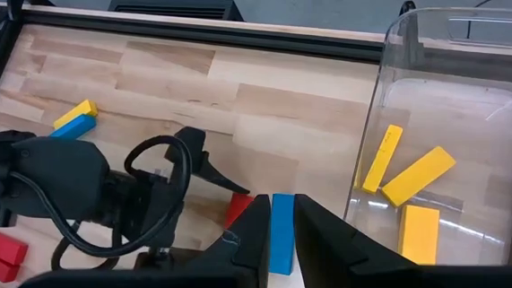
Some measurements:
**Question:** Estimate the left/right move needed to align the gripper with the yellow block @ (431, 166). Answer in inches. A rough figure will do.
**Answer:** right by 7

**Question:** Based on the hand-eye camera, up or down to aim at the narrow yellow wooden brick @ (419, 221)?
**Answer:** down

**Question:** How far into the scene is the blue block @ (283, 200), counting from the camera? Answer in inches. A rough figure will do. Just the number.
**Answer:** 14

**Question:** How much approach distance remains between the fingertips and the yellow block @ (431, 166)? Answer in inches. A rough figure will do. Just the number.
**Answer:** 7

**Question:** Operator question: is the narrow yellow wooden brick @ (419, 221) on the right of the gripper? (yes/no)
**Answer:** yes

**Question:** Along the gripper's forward direction, how far do the fingertips have left to the narrow yellow wooden brick @ (419, 221)? Answer in inches. A rough figure will do. Just the number.
**Answer:** 6

